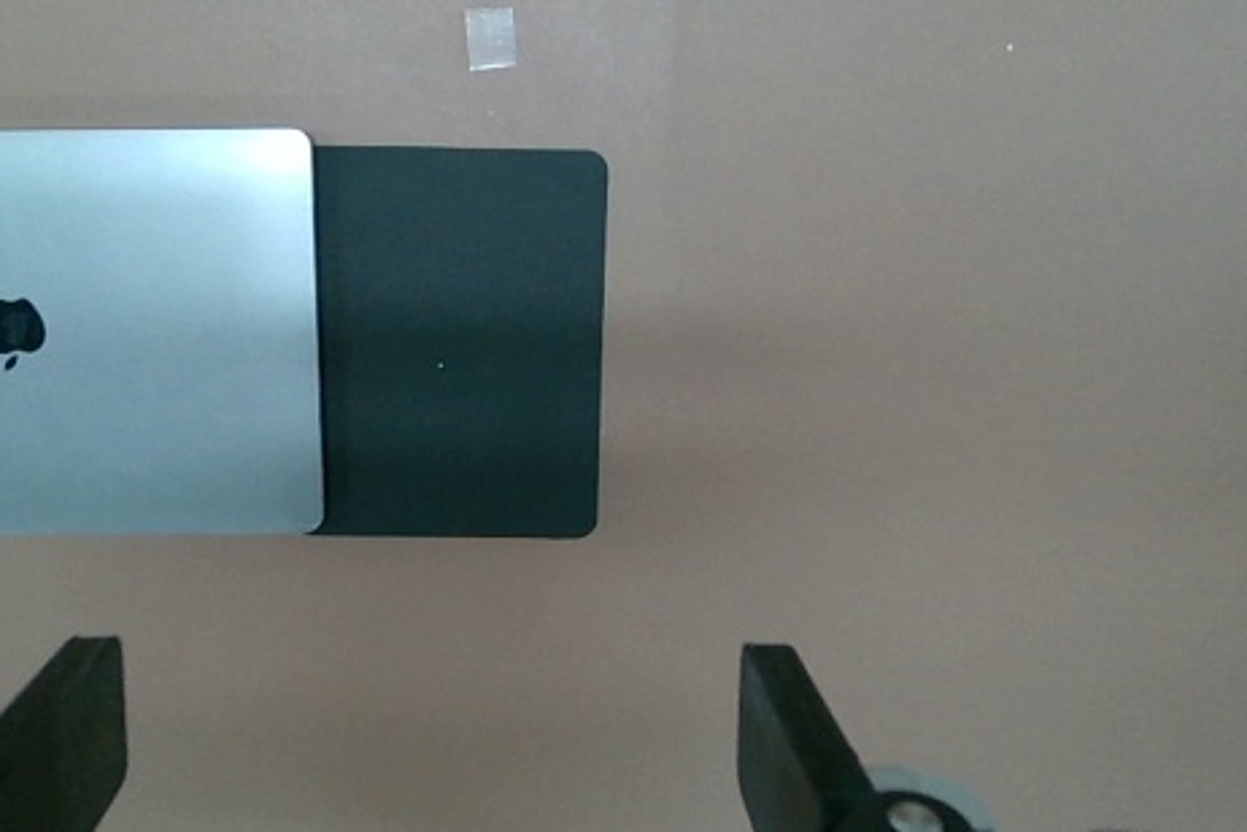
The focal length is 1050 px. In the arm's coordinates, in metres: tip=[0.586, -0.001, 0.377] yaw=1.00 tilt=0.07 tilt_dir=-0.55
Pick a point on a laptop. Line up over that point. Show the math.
Laptop: at (49, 328)
Where the gripper would land: (479, 274)
Gap right in the picture ≈ -0.217 m
Gap up in the picture ≈ -0.021 m
Picture right, in the arm's axes = (cos(yaw), sin(yaw)) = (cos(1.00), sin(1.00)) = (0.540, 0.841)
Picture up, in the arm's axes = (-sin(yaw), cos(yaw)) = (-0.841, 0.540)
Move = gap right · picture right + gap up · picture up = -0.217 · (0.540, 0.841) + (-0.021) · (-0.841, 0.540) = (-0.100, -0.194) m
New position = tip + move = (0.586, -0.001) + (-0.100, -0.194) = (0.486, -0.195) m
Distance to move = √((-0.100)² + (-0.194)²) = 0.218 m
Lined up before moving (within 0.02 m)? 0.218 ≥ 0.02, so no
